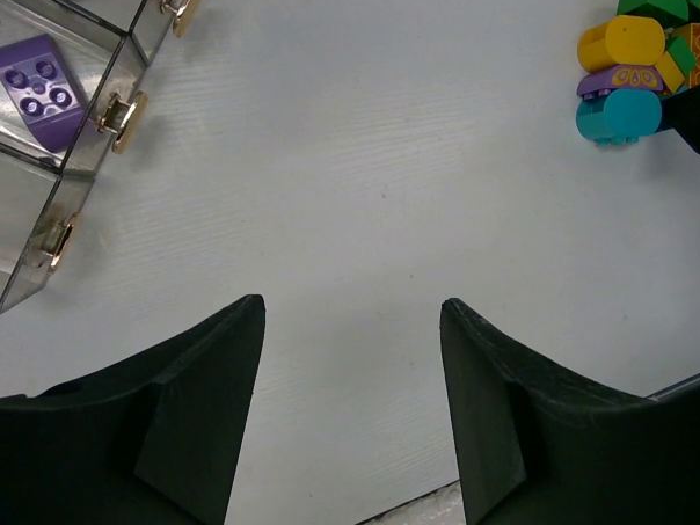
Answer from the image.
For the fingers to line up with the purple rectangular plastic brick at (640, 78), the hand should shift 23.0 cm to the right.
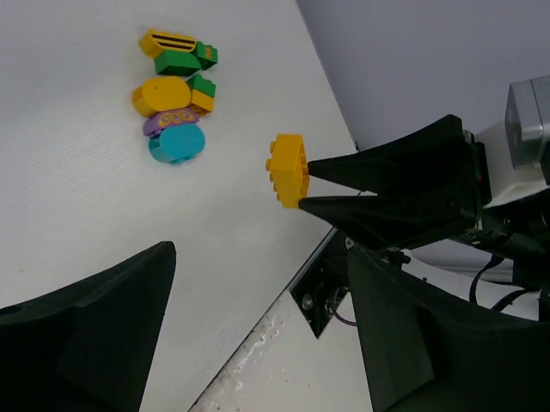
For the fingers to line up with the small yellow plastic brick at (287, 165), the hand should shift 1.6 cm to the right.
